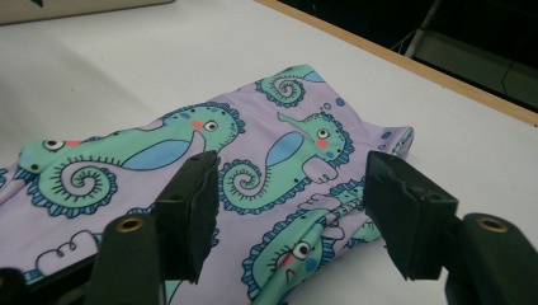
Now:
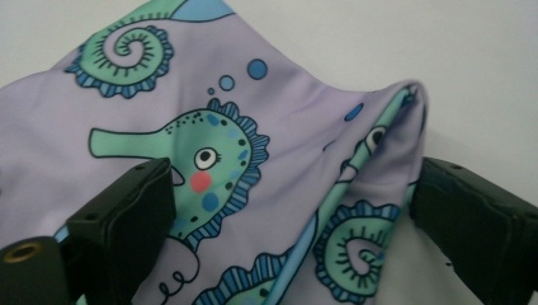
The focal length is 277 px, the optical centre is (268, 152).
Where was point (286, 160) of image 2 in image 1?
[354, 141]
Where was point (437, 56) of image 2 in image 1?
[406, 120]
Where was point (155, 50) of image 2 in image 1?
[297, 90]
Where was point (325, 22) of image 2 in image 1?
[352, 97]
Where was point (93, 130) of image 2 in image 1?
[271, 114]
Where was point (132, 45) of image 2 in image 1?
[287, 87]
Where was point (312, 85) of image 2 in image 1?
[360, 117]
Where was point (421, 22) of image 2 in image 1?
[397, 106]
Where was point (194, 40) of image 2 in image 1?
[313, 88]
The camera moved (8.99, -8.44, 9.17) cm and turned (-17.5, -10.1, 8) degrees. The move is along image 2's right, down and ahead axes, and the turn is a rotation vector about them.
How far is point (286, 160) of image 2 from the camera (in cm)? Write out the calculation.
Same point in image 1: (354, 141)
Lens distortion: small
Corrected for the turn = (354, 141) rotated by (17.5, 10.1, -8) degrees = (411, 30)
Disparity in y = 30 − 160 = -130 px
Pixels from centre = 30 − 152 = -122 px
Depth = (focal length × move down − pixels from centre × move ahead) ÷ disparity = (277 × (-8.44) − (-122) × 9.17) ÷ (-130) = (-2337.88 − (-1118.74)) ÷ (-130) = -1219.14 ÷ (-130) = 9.4 cm
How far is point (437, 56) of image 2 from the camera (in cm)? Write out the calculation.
Same point in image 1: (406, 120)
Lens distortion: small
Corrected for the turn = (406, 120) rotated by (17.5, 10.1, -8) degrees = (480, -10)
Disparity in y = -10 − 56 = -66 px
Pixels from centre = -10 − 152 = -162 px
Depth = (focal length × move down − pixels from centre × move ahead) ÷ disparity = (277 × (-8.44) − (-162) × 9.17) ÷ (-66) = (-2337.88 − (-1485.54)) ÷ (-66) = -852.34 ÷ (-66) = 12.9 cm
